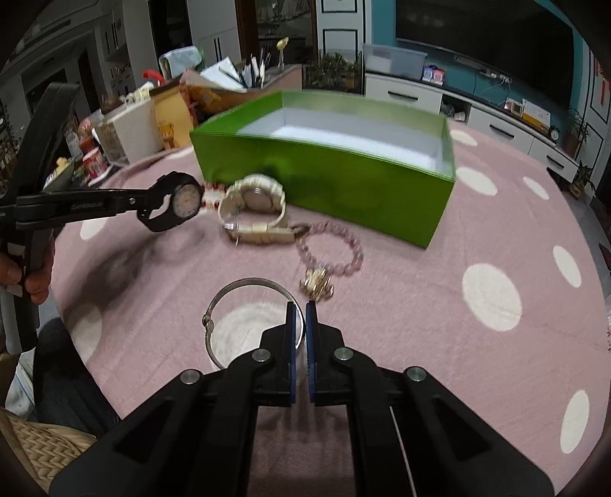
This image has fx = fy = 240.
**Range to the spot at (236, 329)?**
About 15.4 centimetres

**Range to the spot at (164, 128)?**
About 33.9 centimetres

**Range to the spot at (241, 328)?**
About 15.4 centimetres

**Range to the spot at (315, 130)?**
About 36.6 centimetres

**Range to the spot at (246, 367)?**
About 7.1 centimetres

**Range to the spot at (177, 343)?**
About 14.5 centimetres

